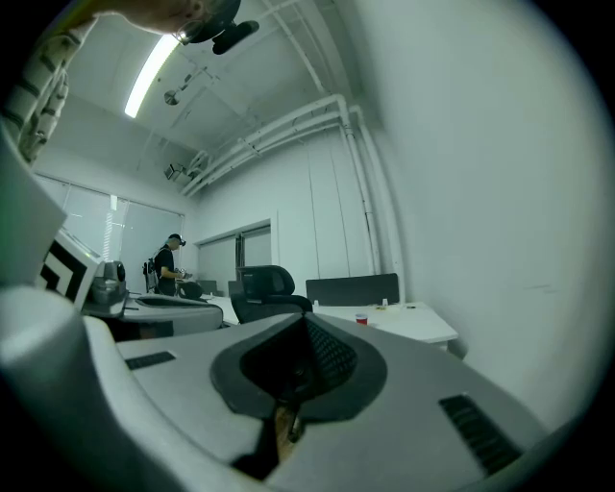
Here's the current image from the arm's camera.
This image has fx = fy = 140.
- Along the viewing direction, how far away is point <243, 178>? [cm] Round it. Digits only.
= 220
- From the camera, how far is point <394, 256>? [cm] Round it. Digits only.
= 107
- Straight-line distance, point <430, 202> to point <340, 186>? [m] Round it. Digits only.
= 0.87
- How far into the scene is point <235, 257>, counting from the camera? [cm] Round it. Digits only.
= 220
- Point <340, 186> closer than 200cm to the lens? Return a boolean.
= true
